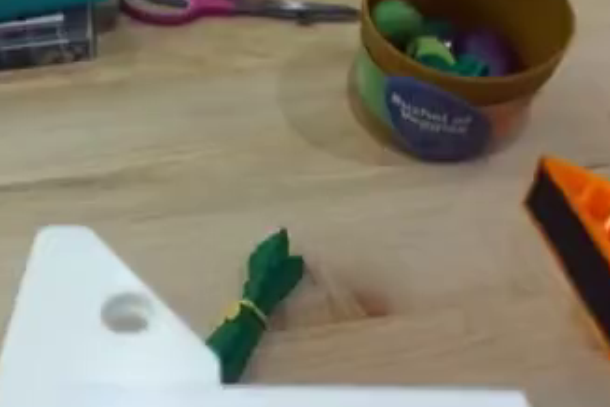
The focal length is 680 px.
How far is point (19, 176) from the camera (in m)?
0.506
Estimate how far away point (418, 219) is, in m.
0.472
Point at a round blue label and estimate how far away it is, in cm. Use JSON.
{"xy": [441, 127], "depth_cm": 45.1}
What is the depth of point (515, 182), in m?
0.489
